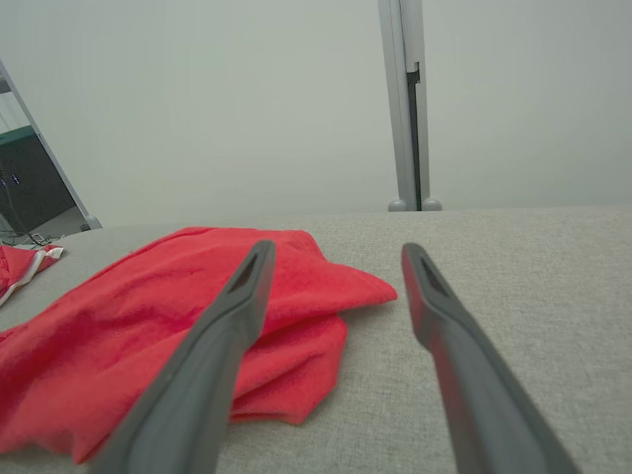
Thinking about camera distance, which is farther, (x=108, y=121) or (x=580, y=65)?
(x=108, y=121)

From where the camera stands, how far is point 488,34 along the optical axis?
46.6cm

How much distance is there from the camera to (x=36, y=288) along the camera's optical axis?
409 millimetres

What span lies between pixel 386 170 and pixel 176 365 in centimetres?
61.9

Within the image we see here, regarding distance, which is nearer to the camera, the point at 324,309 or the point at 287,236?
the point at 324,309

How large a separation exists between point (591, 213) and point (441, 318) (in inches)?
13.14

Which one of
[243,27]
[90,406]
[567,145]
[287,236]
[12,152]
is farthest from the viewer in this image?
[12,152]

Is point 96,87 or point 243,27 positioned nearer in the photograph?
point 243,27

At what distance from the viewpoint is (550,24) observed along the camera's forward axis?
42.9 cm

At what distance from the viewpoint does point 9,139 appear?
1.680 metres

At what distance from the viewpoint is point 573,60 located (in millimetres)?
441

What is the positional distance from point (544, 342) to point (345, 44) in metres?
0.545

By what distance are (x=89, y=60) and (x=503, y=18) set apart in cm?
84.4

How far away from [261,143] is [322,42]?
24.1 cm

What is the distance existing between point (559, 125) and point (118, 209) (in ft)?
3.612

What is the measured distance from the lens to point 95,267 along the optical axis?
1.382 feet

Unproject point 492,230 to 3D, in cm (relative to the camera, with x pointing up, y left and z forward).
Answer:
(0.6, -17.3, 30.4)

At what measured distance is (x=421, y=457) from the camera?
152 millimetres

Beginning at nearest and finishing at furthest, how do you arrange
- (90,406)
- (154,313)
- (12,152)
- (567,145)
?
(90,406) → (154,313) → (567,145) → (12,152)

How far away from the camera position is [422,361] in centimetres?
19.4

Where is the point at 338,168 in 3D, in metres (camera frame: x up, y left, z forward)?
(0.145, -0.048, 0.672)

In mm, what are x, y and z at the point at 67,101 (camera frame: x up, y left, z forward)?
(338, 620, 828)

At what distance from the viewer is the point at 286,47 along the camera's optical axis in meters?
0.581
